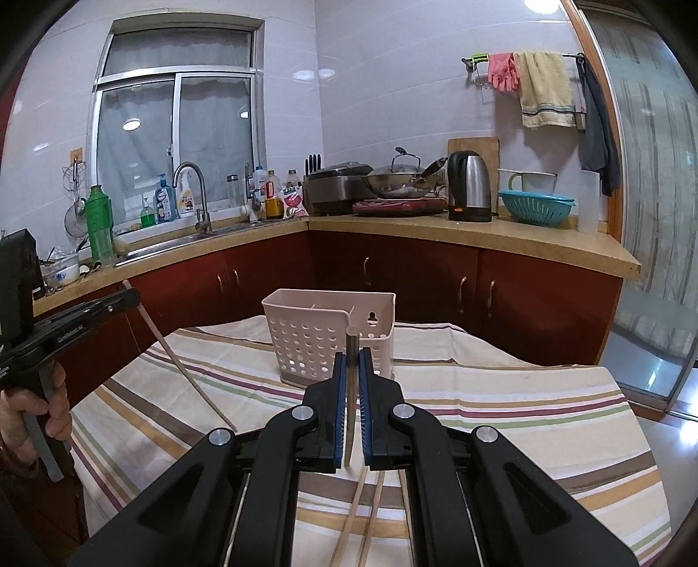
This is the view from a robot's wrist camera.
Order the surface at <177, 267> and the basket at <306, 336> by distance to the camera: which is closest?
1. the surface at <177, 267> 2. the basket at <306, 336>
2.
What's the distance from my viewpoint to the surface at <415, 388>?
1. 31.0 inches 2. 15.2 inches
2.
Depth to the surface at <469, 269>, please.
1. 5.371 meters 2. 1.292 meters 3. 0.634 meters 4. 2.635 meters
3.
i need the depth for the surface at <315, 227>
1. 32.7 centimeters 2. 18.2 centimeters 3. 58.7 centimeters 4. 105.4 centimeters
4.
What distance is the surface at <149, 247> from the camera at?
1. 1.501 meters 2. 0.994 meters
2.
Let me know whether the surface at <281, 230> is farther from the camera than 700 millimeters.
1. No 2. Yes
2.
